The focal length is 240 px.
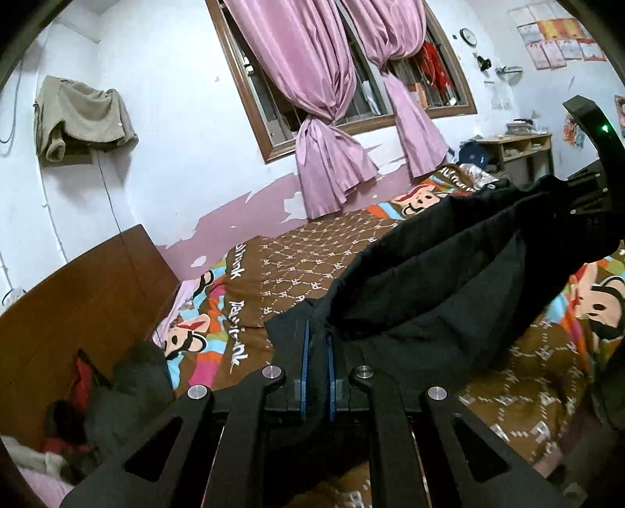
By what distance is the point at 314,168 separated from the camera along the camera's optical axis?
130.2cm

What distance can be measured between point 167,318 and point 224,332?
0.546 metres

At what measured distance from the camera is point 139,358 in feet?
1.855

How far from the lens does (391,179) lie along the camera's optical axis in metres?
1.470

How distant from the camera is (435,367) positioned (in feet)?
0.420

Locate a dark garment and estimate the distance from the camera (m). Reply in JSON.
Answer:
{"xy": [133, 386], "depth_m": 0.396}

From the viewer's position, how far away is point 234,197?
1348 mm

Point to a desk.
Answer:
(518, 152)

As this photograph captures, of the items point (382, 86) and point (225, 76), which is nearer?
point (225, 76)

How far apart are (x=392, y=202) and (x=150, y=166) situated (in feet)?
4.939

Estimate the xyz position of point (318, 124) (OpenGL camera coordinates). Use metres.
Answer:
(0.020, 0.820, -1.243)

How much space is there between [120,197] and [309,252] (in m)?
1.248

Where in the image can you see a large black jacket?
(441, 281)

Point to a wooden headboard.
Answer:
(78,296)

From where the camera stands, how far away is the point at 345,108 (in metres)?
1.245

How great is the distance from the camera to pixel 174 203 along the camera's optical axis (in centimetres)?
127.0

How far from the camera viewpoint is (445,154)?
138.4cm

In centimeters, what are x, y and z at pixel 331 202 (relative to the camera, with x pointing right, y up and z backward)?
(9.6, 35.7, -137.5)

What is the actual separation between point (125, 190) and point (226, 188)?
0.733 meters

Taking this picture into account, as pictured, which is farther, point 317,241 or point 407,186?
point 407,186

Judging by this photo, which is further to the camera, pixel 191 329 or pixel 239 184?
pixel 239 184
